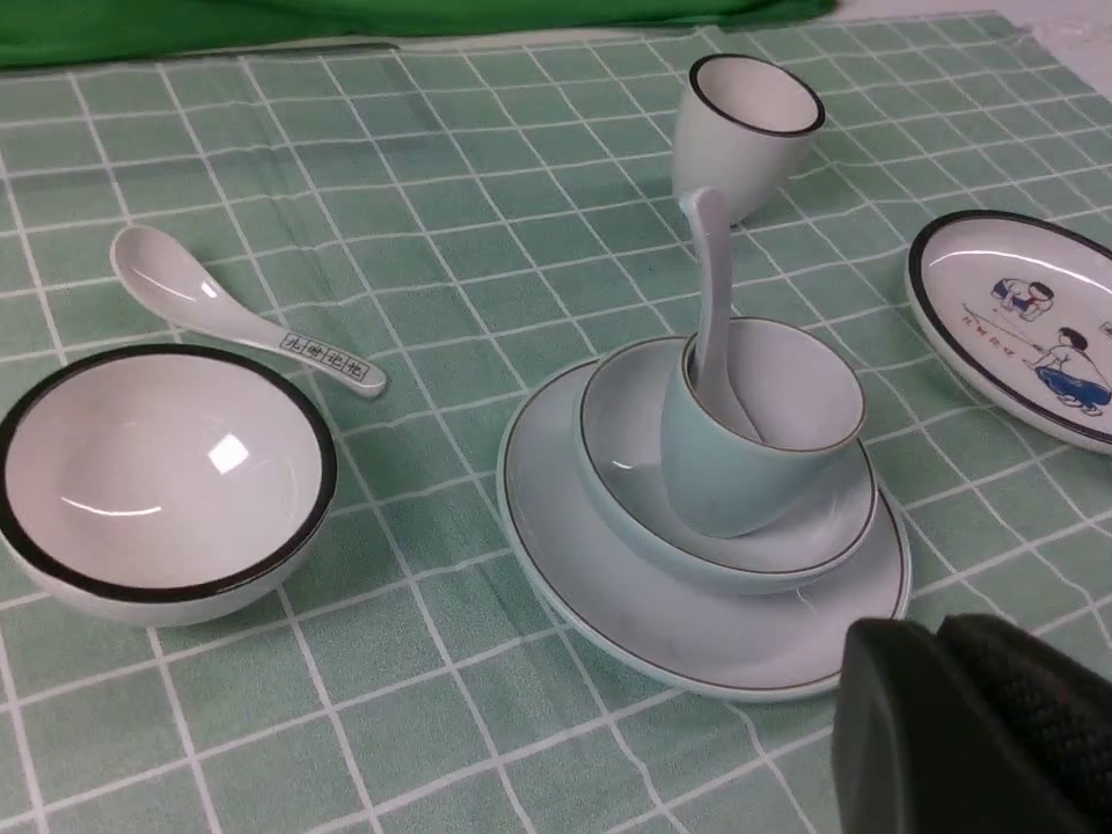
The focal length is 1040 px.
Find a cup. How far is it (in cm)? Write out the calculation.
Pixel: (751, 117)
Endpoints: (680, 105), (794, 166)
Size in the image = √((794 − 680)² + (166 − 105)²) = 129 px
Actual size ≈ 7.1 cm
Distance from the camera = focal length × actual size / size in the image = 1040 × 7.1 / 129 = 57.2 cm
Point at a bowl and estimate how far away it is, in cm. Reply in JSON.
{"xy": [163, 455], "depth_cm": 39.5}
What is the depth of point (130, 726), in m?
0.35
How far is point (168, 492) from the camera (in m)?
0.39
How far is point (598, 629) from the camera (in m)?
0.40
